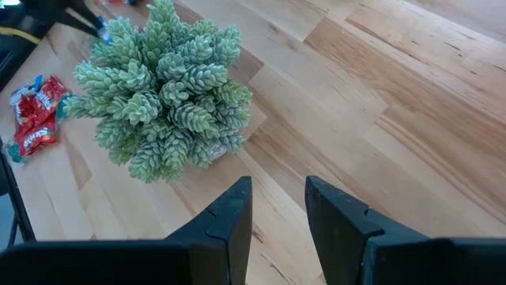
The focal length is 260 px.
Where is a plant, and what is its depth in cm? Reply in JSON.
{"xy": [168, 101], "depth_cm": 18.4}
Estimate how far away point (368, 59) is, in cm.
25.6
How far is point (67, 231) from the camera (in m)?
0.355
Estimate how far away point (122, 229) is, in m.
0.319
